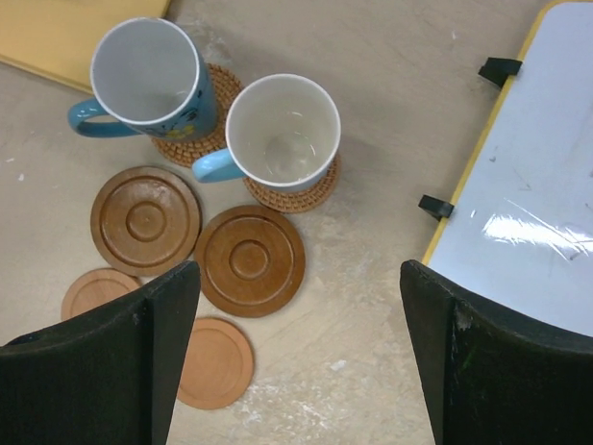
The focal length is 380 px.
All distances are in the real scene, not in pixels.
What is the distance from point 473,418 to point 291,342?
0.30 m

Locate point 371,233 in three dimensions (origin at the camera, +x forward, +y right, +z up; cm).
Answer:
(37.6, 7.5, -1.1)

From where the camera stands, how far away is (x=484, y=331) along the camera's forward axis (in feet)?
0.26

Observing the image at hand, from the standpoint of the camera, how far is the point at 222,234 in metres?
0.37

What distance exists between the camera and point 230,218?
37.1 centimetres

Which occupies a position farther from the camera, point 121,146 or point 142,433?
point 121,146

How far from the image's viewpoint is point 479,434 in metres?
0.08

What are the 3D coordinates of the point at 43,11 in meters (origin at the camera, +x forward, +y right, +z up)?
(0.395, -0.263, 0.220)

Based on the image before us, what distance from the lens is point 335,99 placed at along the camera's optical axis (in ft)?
1.26

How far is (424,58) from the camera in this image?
1.257ft

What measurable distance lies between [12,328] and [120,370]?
392 mm

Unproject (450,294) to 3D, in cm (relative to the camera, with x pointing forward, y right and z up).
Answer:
(10.3, 4.2, -2.0)

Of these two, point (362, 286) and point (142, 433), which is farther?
point (362, 286)

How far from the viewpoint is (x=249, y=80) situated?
15.24 inches

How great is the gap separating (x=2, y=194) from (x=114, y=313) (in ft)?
1.30

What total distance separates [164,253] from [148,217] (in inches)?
1.56

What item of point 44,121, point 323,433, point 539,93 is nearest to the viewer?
point 539,93

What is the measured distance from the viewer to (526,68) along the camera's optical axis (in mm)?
346

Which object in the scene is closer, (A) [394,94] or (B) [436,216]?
(B) [436,216]

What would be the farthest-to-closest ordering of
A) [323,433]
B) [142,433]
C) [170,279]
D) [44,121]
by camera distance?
[44,121], [323,433], [170,279], [142,433]

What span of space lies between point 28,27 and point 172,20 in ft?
0.49

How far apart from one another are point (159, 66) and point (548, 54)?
350 mm

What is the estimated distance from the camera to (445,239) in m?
0.34
